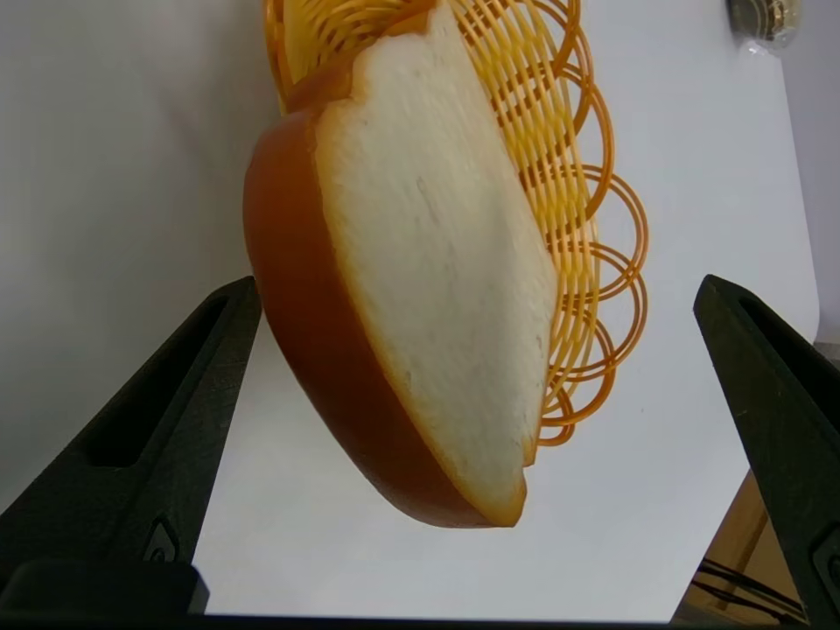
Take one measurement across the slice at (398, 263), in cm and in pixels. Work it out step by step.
Physical span: about 9.7 cm
Opposite edges: (322, 67), (501, 525)
Span in the image = sqrt((501 - 322)^2 + (525 - 67)^2) = 492 px
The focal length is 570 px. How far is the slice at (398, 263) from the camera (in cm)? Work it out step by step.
Distance from the camera = focal length * physical span / span in the image = 570 * 9.7 / 492 = 11.2 cm
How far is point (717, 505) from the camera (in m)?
0.41
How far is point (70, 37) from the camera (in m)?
0.14
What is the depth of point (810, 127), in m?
0.44
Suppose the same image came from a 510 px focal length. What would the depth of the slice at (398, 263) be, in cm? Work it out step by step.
Distance from the camera = focal length * physical span / span in the image = 510 * 9.7 / 492 = 10.1 cm
